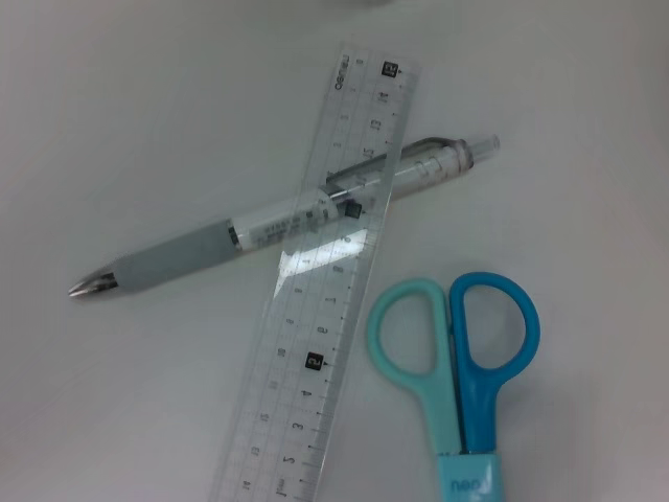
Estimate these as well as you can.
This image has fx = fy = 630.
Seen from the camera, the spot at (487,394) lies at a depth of 7.6 inches.
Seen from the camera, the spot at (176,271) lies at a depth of 8.1 inches.
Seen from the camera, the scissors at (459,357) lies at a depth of 7.8 inches.
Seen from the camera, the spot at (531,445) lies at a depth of 7.7 inches.
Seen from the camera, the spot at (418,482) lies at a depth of 7.6 inches.
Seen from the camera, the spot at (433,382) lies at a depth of 7.8 inches.
